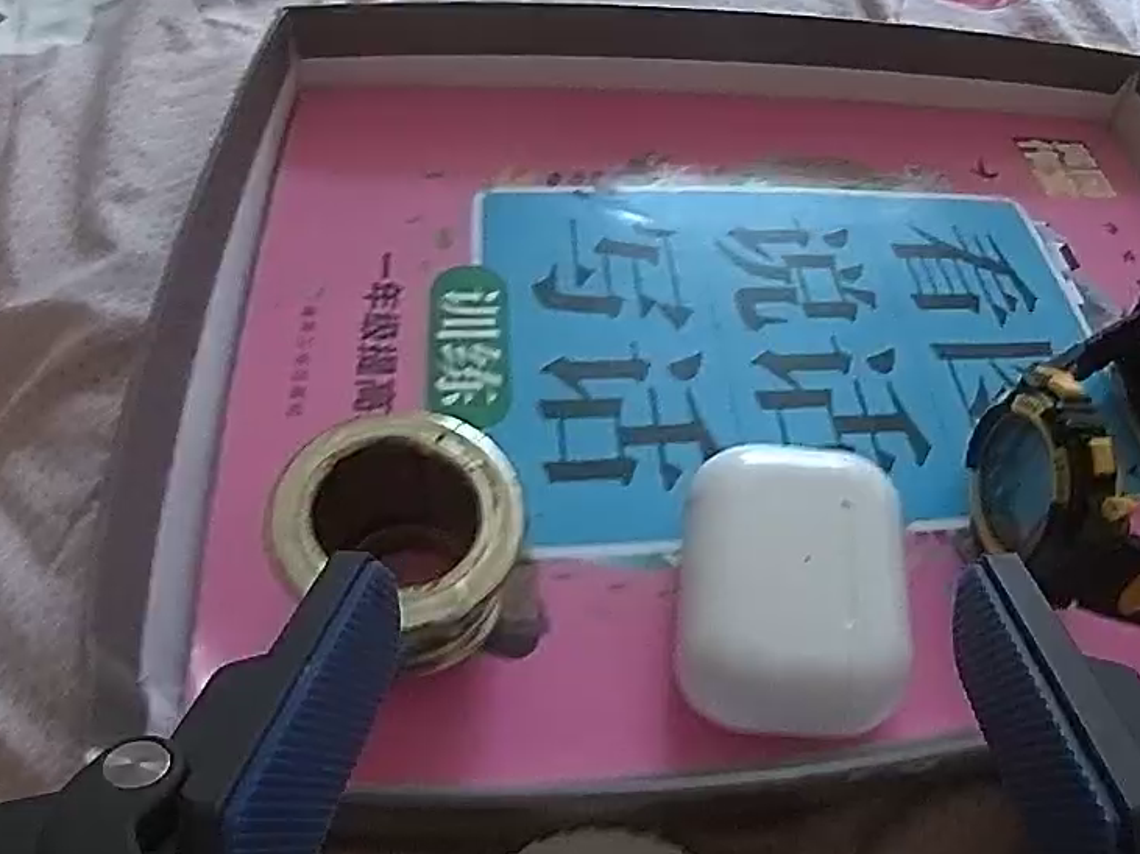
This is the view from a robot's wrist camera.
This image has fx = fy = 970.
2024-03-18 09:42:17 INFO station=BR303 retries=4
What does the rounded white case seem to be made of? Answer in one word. Plastic
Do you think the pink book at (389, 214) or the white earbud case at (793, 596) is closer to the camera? Between the pink book at (389, 214) and the white earbud case at (793, 596), the one closer to the camera is the white earbud case.
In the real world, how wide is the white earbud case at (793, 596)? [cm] Edge to edge, the white earbud case at (793, 596) spans 4.3 cm.
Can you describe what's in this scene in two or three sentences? A shallow box sits on rumpled, pale patterned fabric, with a pink and blue cover printed with Chinese characters lying inside it. On top of the cover are a gold-coloured ring-shaped object, a rounded white case and a chunky black and yellow watch. Two gripper jaws with ridged blue pads reach in from the bottom of the view.
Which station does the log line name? The log line names station BR303.
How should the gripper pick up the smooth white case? Close the jaws gently on its two sides and keep a steady grip, since its glossy surface could slip.
